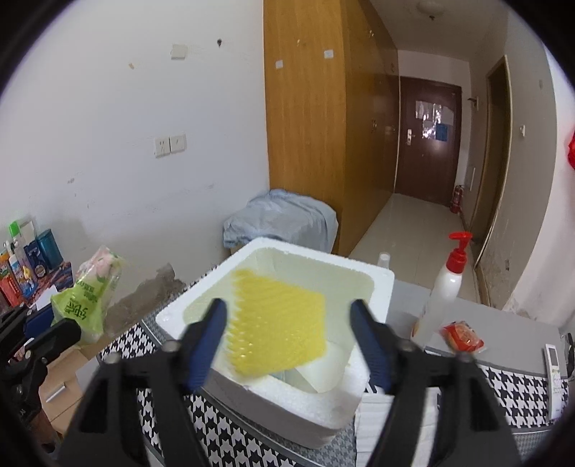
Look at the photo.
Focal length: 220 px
What's the camera depth reading for pixel (239,89)?
=> about 110 centimetres
How long would a straight line from pixel (239,89) to pixel (265,117) be?
=> about 31 centimetres
If I drew a straight line from pixel (367,240) to pixel (212,280), how long would it be?
=> about 205 centimetres
